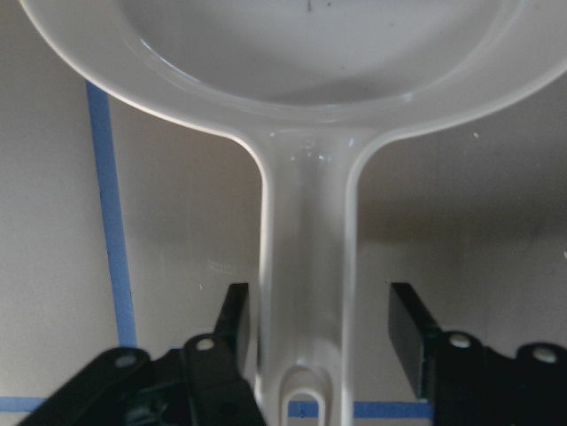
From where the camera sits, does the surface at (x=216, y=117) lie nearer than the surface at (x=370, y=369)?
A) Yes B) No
A) Yes
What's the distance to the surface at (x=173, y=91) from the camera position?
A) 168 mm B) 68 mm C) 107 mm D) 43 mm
A) 168 mm
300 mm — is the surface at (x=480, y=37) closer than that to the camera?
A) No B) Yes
B) Yes
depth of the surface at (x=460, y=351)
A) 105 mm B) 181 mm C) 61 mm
A) 105 mm
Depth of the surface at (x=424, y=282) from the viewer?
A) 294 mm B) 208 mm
B) 208 mm
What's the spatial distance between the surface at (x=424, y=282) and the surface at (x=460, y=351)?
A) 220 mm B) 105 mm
B) 105 mm
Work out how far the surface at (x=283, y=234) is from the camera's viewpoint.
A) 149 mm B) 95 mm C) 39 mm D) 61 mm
A) 149 mm
